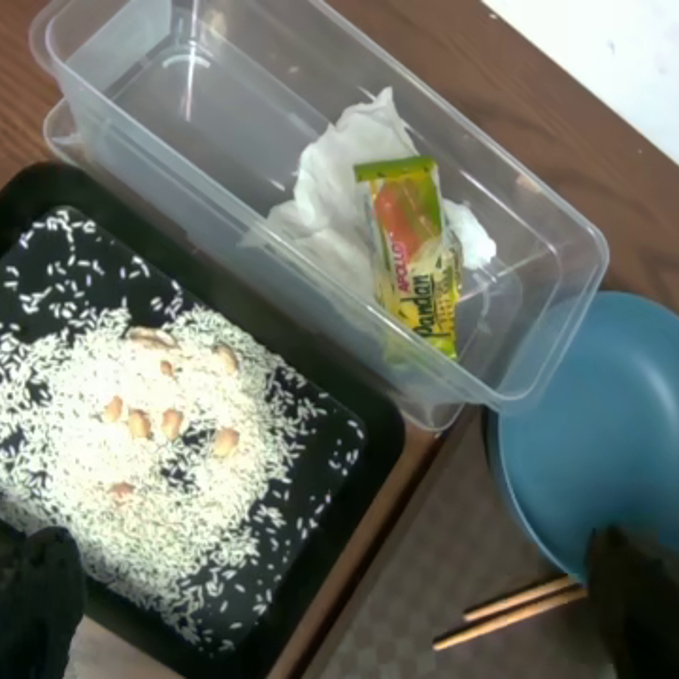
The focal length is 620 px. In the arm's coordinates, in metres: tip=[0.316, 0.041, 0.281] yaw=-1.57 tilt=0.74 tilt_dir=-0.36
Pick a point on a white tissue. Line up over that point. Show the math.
White tissue: at (319, 223)
Where the gripper would land: (178, 500)
Error right in the picture: about 0.078 m
Error up in the picture: about 0.178 m
Picture right, in the arm's axes = (cos(yaw), sin(yaw)) = (cos(-1.57), sin(-1.57)) = (0.001, -1.000)
Picture up, in the arm's axes = (-sin(yaw), cos(yaw)) = (1.000, 0.001)
Move = error right * picture right + error up * picture up = 0.078 * (0.001, -1.000) + 0.178 * (1.000, 0.001) = (0.178, -0.078) m
New position = tip + move = (0.316, 0.041) + (0.178, -0.078) = (0.494, -0.037) m
Distance to move = sqrt(0.178^2 + (-0.078)^2) = 0.194 m
Lined up to begin with (within 0.02 m)? 0.194 >= 0.02, so no
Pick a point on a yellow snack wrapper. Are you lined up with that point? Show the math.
Yellow snack wrapper: at (415, 264)
Where the gripper would land: (178, 500)
Error right in the picture: about 0.138 m
Error up in the picture: about 0.149 m
Picture right, in the arm's axes = (cos(yaw), sin(yaw)) = (cos(-1.57), sin(-1.57)) = (0.001, -1.000)
Picture up, in the arm's axes = (-sin(yaw), cos(yaw)) = (1.000, 0.001)
Move = error right * picture right + error up * picture up = 0.138 * (0.001, -1.000) + 0.149 * (1.000, 0.001) = (0.149, -0.138) m
New position = tip + move = (0.316, 0.041) + (0.149, -0.138) = (0.465, -0.097) m
Distance to move = sqrt(0.149^2 + (-0.138)^2) = 0.203 m
Lined up (within 0.02 m)? 0.203 >= 0.02, so no
